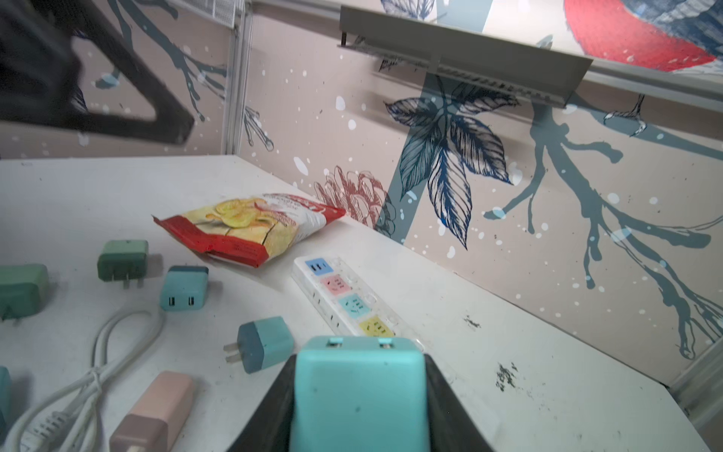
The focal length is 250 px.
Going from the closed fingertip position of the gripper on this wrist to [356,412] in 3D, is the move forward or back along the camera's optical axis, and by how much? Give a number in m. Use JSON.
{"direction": "back", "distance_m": 0.022}

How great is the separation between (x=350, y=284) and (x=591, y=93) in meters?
0.527

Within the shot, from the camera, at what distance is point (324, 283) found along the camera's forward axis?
1.159 ft

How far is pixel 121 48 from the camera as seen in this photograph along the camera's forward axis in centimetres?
11.1

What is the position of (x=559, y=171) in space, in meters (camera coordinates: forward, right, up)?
(0.494, 0.387, 0.092)

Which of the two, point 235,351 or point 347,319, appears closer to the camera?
point 235,351

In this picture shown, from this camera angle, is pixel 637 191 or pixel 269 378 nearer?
pixel 269 378

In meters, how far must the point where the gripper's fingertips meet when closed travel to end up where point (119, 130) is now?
0.142

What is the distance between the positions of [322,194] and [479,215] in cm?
41.7

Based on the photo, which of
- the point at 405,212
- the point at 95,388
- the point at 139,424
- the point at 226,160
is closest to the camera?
the point at 139,424

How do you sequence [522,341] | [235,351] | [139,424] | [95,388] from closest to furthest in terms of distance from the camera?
[139,424] < [95,388] < [235,351] < [522,341]

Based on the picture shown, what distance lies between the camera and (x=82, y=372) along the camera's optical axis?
0.209 metres

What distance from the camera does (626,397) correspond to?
15.25 inches

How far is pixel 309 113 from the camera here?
713 mm

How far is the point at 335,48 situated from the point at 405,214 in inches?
17.05

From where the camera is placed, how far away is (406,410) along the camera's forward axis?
0.073 m

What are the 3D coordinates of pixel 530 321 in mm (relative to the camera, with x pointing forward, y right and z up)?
(493, 330, -181)

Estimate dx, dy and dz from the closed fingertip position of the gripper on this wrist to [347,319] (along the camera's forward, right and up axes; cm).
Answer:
(21.6, -1.4, -6.1)

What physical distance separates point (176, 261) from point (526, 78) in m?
0.543

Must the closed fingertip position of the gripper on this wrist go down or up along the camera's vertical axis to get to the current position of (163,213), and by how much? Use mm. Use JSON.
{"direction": "up", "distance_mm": 65}

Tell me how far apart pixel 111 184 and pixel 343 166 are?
477 mm

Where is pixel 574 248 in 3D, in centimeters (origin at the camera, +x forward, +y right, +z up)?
(50.5, 42.6, -4.9)

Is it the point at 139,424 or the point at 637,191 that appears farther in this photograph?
the point at 637,191

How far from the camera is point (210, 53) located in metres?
0.694

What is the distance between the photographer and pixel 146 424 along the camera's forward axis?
0.163 metres

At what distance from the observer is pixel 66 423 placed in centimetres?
17.7

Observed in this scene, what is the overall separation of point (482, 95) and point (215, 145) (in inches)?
30.57
